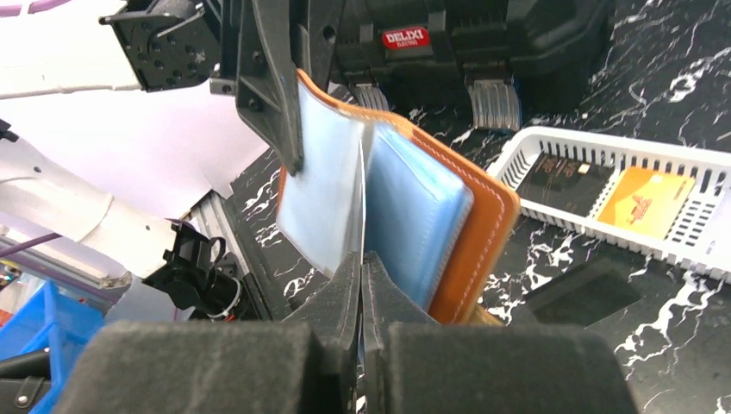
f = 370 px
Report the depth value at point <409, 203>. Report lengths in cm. Close to 13.7 centimeters.
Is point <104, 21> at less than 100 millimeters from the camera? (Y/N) N
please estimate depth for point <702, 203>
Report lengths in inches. Looks like 13.0 inches.
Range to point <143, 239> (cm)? The depth is 44.7 centimeters.
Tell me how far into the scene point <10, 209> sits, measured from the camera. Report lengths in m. It's roughly 0.371 meters from the lens.
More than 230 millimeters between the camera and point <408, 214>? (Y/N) N
